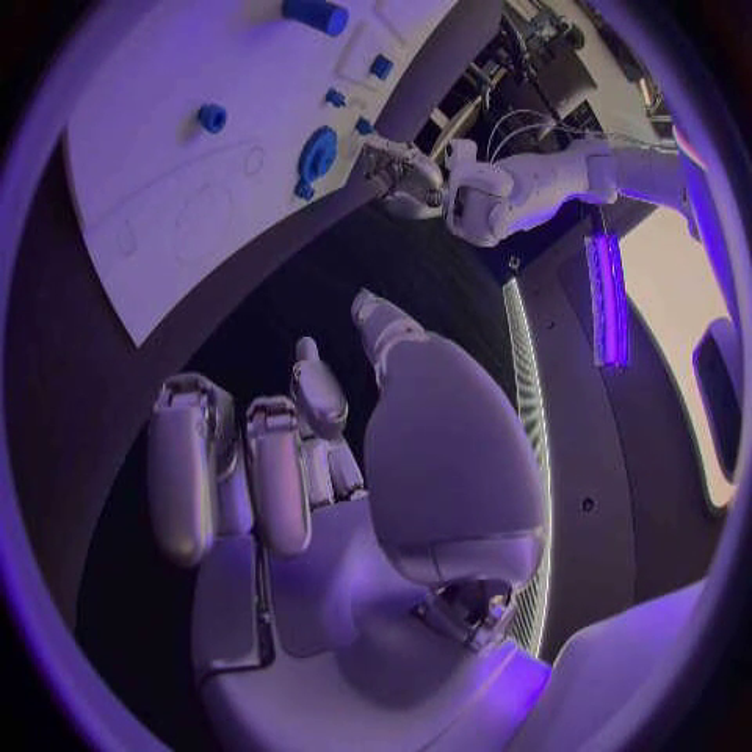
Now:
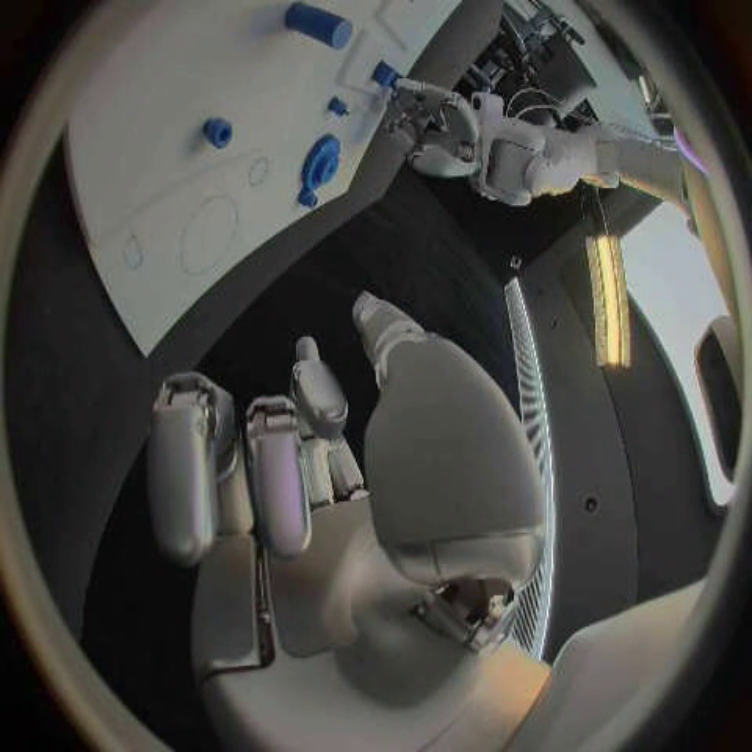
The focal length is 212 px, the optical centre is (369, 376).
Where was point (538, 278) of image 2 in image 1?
[536, 278]
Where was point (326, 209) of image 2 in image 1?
[323, 202]
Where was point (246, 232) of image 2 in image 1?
[242, 222]
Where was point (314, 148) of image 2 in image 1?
[310, 139]
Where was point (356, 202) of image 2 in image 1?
[353, 198]
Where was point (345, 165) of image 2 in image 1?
[342, 159]
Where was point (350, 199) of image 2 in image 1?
[347, 194]
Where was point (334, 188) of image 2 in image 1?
[331, 182]
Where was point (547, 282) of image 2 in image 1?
[546, 283]
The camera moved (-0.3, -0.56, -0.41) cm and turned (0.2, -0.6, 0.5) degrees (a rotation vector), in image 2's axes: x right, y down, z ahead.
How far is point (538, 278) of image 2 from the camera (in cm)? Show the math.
In image 1: (536, 278)
Lens distortion: too large to triangulate
Estimated depth ≈ 203.1 cm
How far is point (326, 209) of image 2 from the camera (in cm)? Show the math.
In image 1: (323, 202)
Lens distortion: too large to triangulate
Estimated depth ≈ 34.8 cm
